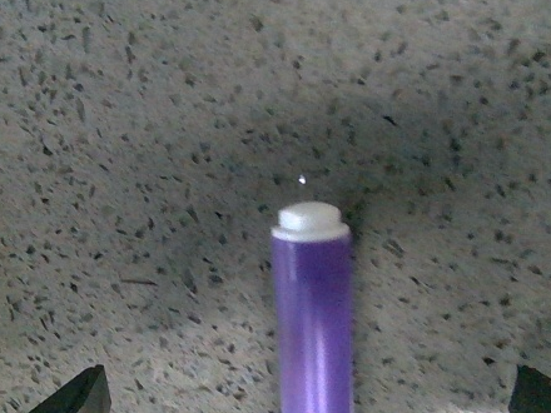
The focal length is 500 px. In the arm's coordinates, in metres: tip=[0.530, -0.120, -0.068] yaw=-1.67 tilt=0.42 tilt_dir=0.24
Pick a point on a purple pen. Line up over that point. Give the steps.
Purple pen: pixel (312, 235)
Going straight down, the gripper lands at: (301, 384)
Offset right in the picture ≈ 0.001 m
Offset up in the picture ≈ 0.030 m
Picture right, in the arm's axes = (cos(yaw), sin(yaw)) = (cos(-1.67), sin(-1.67)) = (-0.099, -0.995)
Picture up, in the arm's axes = (-sin(yaw), cos(yaw)) = (0.995, -0.099)
Move = offset right × picture right + offset up × picture up = 0.001 × (-0.099, -0.995) + 0.030 × (0.995, -0.099) = (0.030, -0.004) m
Target = tip + move = (0.530, -0.120) + (0.030, -0.004) = (0.560, -0.124) m
Distance to move = √(0.030² + (-0.004)²) = 0.030 m
Already lined up (within 0.02 m)? 0.030 ≥ 0.02, so no
